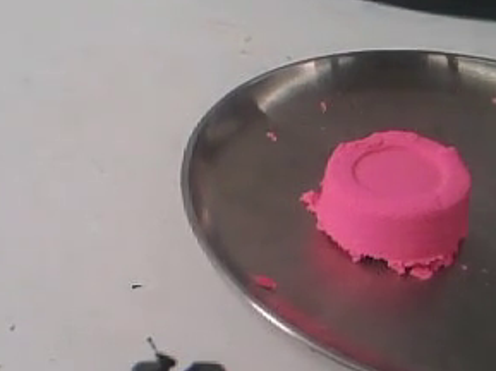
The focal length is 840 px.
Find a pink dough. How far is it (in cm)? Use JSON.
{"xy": [393, 198], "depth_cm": 36.3}
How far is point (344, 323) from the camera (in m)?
0.341
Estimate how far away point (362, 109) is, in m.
0.472
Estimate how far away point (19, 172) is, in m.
0.423
